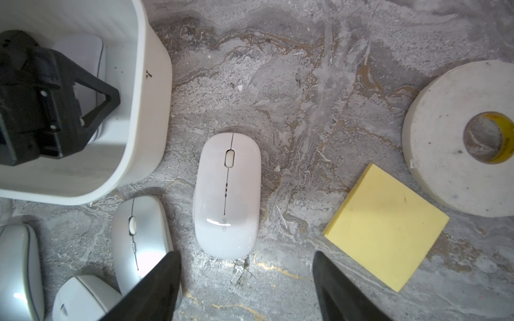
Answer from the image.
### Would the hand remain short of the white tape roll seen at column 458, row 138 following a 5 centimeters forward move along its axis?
Yes

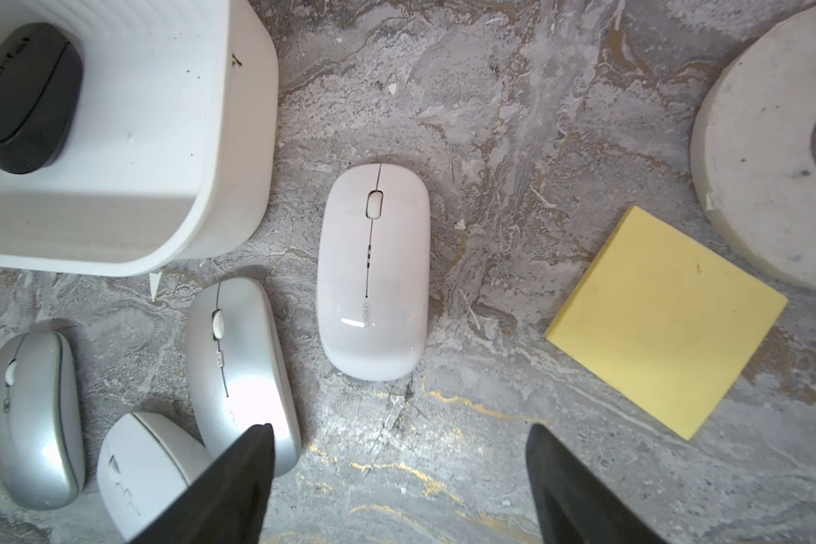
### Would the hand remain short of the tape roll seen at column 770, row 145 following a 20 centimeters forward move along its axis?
No

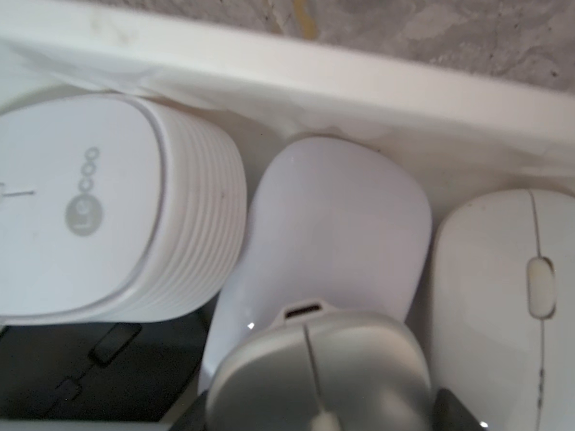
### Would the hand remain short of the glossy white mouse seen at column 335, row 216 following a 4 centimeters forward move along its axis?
No

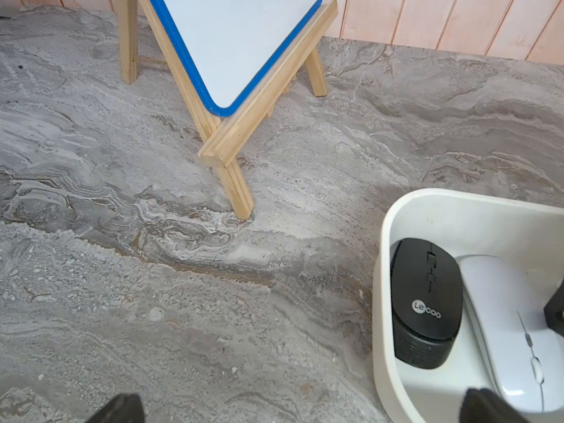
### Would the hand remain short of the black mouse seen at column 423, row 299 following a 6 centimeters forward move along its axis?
Yes

